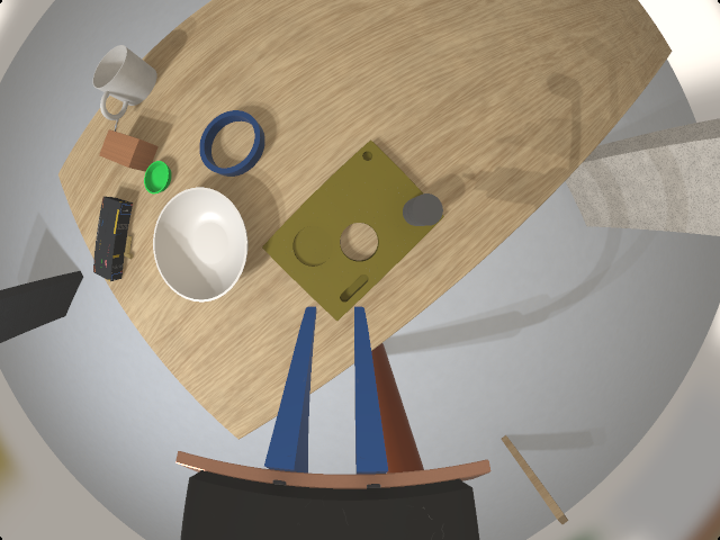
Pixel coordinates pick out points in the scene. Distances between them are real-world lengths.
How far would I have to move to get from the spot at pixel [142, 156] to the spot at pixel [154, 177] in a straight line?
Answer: about 40 mm
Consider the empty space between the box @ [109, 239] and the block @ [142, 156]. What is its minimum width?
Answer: about 55 mm
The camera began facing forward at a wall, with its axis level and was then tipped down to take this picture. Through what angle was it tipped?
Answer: about 81 degrees
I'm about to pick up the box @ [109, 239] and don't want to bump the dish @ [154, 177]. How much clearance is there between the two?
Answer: about 44 mm
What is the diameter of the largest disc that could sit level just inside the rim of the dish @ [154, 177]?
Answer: about 46 mm
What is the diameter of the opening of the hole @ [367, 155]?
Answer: about 13 mm
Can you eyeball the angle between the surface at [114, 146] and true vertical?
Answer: about 90 degrees
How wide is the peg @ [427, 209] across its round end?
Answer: about 36 mm
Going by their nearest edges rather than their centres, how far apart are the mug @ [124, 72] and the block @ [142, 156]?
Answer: about 19 mm
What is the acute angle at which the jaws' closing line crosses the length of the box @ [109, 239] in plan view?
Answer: about 73 degrees
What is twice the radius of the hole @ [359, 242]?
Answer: about 50 mm
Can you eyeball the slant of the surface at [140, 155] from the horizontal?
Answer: about 89 degrees
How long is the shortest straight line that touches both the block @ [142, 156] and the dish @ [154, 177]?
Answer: about 6 mm
